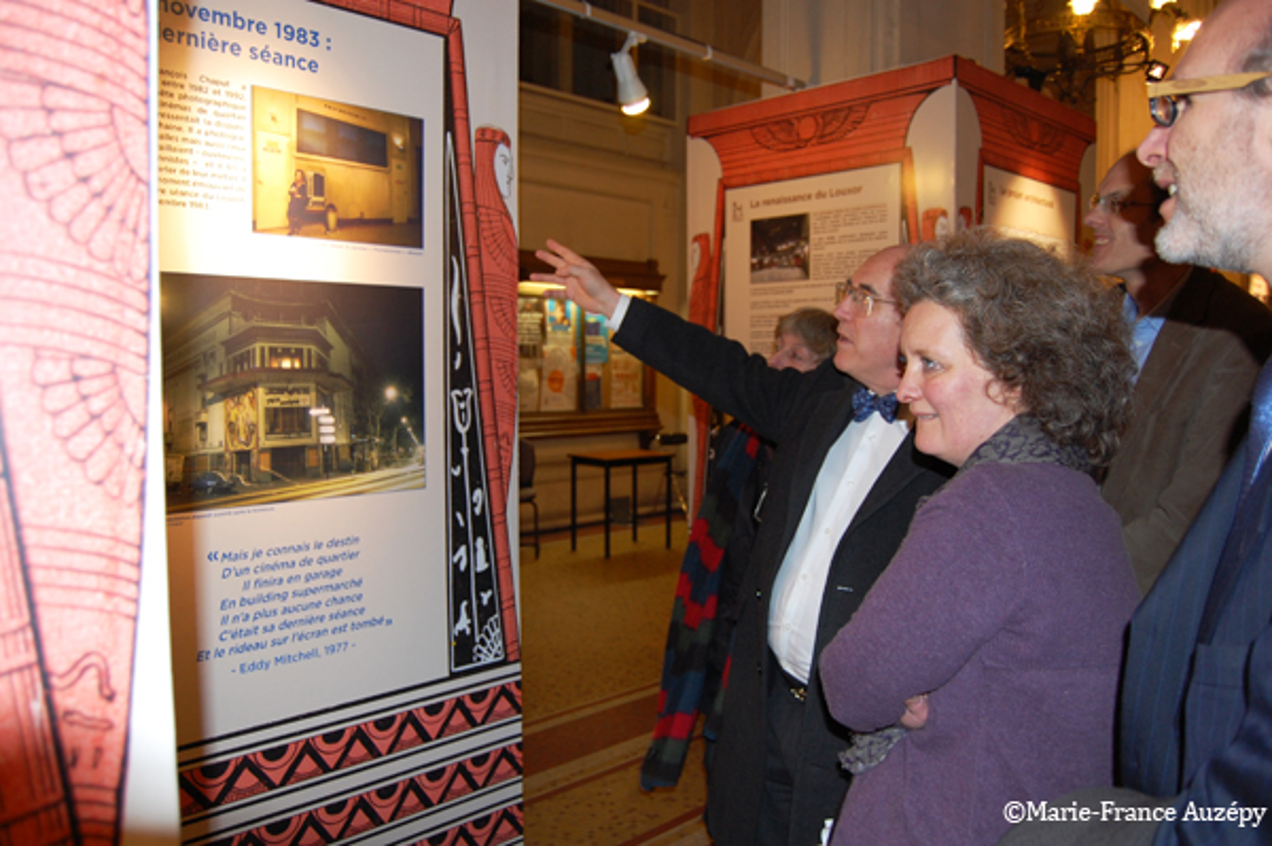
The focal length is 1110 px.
- What distance is the standing person in background at [721, 567] from the camera at? No need to be exact.
- roughly 3.1 m
- So how far away from us is the display panel in background at [802, 244] in this picture? No need to be exact.
- roughly 4.1 m
- Estimate, in the real 3D scene, the distance from the standing person in background at [721, 567] to the display panel in background at [802, 244]. No need to be exact.
- roughly 1.5 m
- What depth does the camera see the small photograph on panel at [289, 391] at? No need to be exact.
- roughly 2.1 m
- For my depth test, please say which of the spot at pixel [60, 433] and the spot at pixel [1207, 715] is the farther object.
- the spot at pixel [1207, 715]
